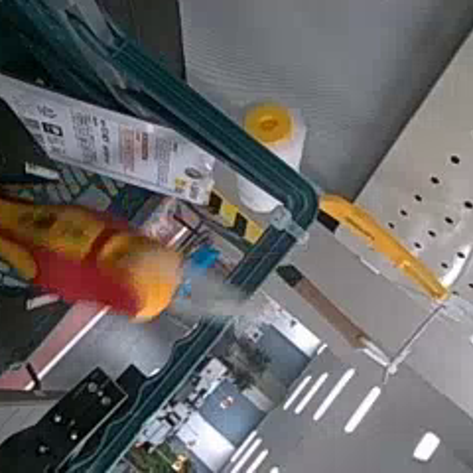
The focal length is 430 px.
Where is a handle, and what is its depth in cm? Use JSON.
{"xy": [341, 211], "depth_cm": 26.9}
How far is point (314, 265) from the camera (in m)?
2.17
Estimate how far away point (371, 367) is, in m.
3.03
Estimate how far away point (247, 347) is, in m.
3.75
